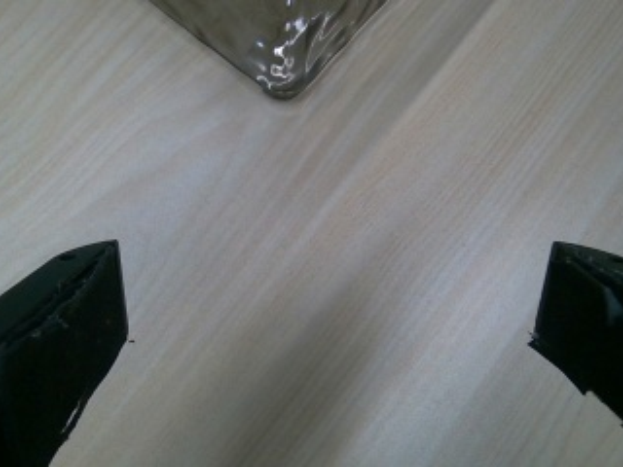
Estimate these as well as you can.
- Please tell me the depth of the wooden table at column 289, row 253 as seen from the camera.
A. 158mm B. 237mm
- A
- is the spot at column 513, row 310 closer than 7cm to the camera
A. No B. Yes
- A
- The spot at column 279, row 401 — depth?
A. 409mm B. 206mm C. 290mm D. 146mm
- D
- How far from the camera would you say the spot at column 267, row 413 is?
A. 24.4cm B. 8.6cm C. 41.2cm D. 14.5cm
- D
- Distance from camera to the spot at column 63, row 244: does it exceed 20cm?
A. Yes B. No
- B
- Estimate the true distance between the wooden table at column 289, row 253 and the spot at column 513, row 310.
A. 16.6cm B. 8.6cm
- B
